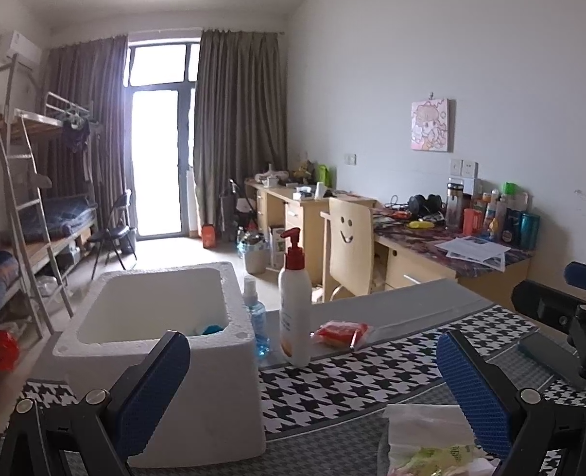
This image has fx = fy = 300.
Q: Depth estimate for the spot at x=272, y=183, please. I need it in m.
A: 2.83 meters
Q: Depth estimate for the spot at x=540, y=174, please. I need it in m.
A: 0.89 meters
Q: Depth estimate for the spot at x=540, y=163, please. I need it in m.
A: 0.89 meters
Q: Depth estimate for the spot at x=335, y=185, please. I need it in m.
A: 2.63 meters
